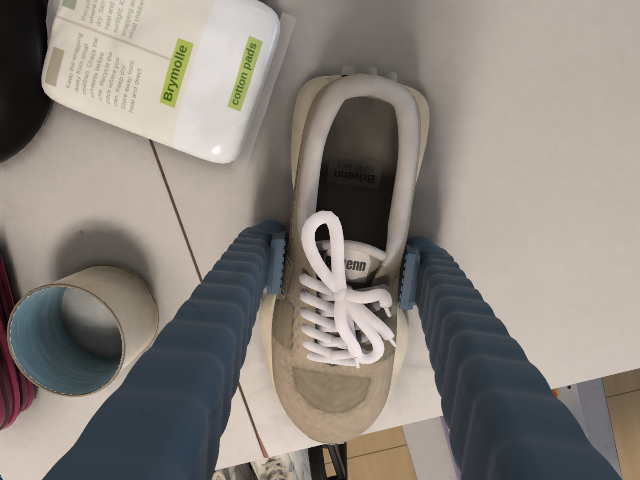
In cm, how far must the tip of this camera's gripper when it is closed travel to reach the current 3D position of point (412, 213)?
7.1

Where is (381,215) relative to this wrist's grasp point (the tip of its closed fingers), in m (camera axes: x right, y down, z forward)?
(0.028, -0.033, -0.001)

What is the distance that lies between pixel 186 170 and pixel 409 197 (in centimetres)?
17.9

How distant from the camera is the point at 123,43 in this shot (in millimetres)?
285

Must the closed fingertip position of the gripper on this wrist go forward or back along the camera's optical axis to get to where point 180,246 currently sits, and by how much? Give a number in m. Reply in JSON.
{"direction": "forward", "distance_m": 0.037}

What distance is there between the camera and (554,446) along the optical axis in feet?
0.291

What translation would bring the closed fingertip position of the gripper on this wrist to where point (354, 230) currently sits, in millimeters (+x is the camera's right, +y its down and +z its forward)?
(9, -23, 3)

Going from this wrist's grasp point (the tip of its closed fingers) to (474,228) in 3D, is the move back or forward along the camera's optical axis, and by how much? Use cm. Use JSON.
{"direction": "forward", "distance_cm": 2.4}

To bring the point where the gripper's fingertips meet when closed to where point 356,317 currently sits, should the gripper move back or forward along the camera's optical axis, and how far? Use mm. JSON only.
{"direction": "back", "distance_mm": 59}

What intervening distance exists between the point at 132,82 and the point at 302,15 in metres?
0.129

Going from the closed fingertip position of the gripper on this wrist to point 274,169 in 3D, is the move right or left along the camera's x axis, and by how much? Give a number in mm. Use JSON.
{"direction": "left", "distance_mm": 51}

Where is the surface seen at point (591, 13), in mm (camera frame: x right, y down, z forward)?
(190, -159, 295)

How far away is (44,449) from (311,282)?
32.4 cm

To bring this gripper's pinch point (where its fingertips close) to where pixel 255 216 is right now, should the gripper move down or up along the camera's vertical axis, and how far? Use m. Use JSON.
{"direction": "up", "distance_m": 0.034}

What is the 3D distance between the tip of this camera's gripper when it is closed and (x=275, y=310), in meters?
0.058

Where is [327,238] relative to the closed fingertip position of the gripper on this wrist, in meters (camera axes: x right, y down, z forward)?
(-0.011, -0.017, 0.006)

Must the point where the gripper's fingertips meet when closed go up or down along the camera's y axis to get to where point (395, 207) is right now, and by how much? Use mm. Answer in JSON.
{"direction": "up", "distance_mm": 34}

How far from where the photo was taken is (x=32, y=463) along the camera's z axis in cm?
38.3

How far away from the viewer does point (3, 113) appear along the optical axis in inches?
11.76

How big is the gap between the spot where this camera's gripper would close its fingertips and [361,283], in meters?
0.059
